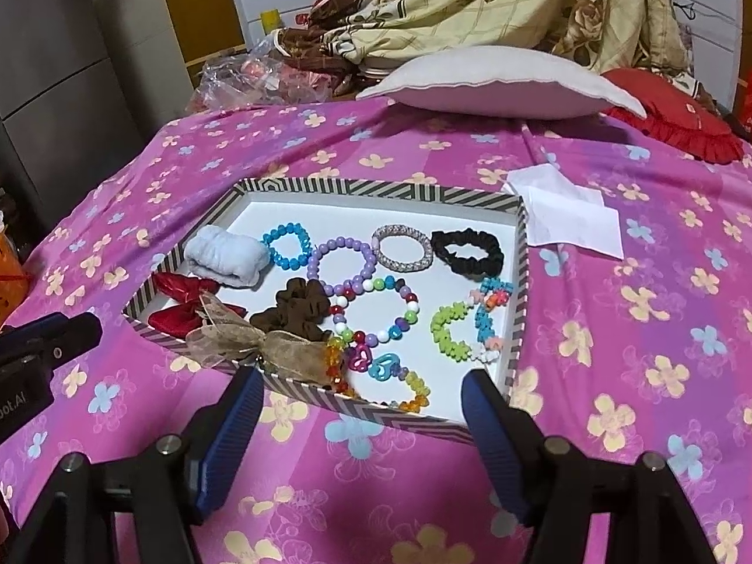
Real-world size check: is the pillow at (503, 82) or the black scrunchie at (467, 266) larger?
the pillow

Looking at the picture, is the pillow at (503, 82) down or up from the brown scrunchie at (302, 305)? Just say which.
up

Vertically in the frame, which direction is the black scrunchie at (467, 266) from the pillow at (503, 82): down or up?
down

which way does the pillow at (503, 82) move in the image to get to the white paper at (565, 214), up or down?
down

Consider the brown scrunchie at (302, 305). Is the pillow at (503, 82) to its right or its left in the image?
right

If the brown scrunchie at (302, 305) is the reference, is the pillow at (503, 82) farther from the camera or closer?
farther

